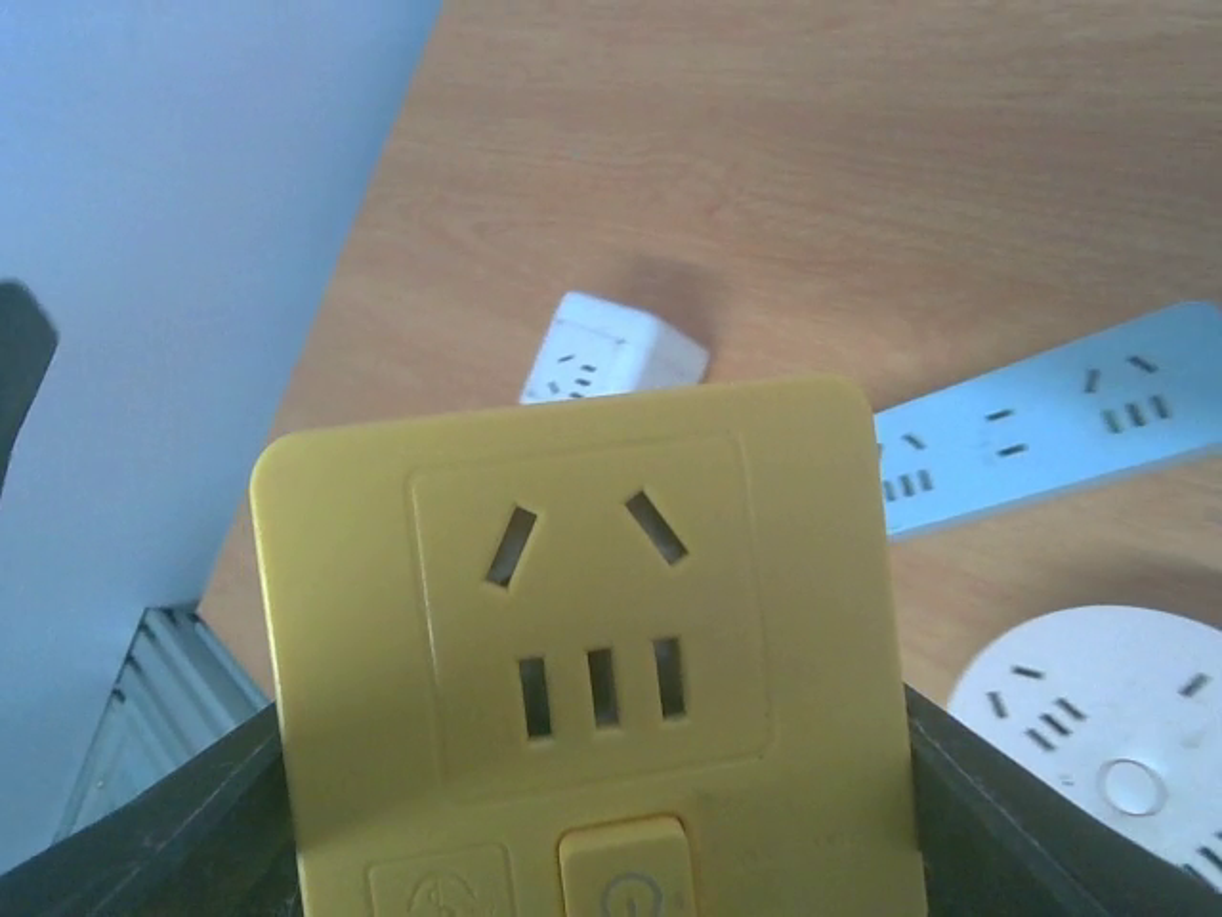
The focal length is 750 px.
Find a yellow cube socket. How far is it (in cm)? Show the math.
Location: (587, 660)
Edge pixels: (279, 710), (894, 642)
Span in the image = √((894 − 279)² + (710 − 642)²) = 619 px
Physical span ≈ 5.7 cm
Distance = focal length × physical span ÷ span in the image = 750 × 5.7 ÷ 619 = 6.9 cm
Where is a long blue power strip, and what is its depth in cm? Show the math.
Location: (1117, 402)
Edge pixels: (1036, 355), (1072, 488)
Span in the image = √((1072 − 1036)² + (488 − 355)²) = 138 px
Physical span ≈ 4.5 cm
Distance = focal length × physical span ÷ span in the image = 750 × 4.5 ÷ 138 = 24.5 cm
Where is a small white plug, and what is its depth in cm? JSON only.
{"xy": [604, 348], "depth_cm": 31.5}
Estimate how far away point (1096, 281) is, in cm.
26.3
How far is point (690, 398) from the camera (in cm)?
7.0
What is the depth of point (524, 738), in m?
0.068
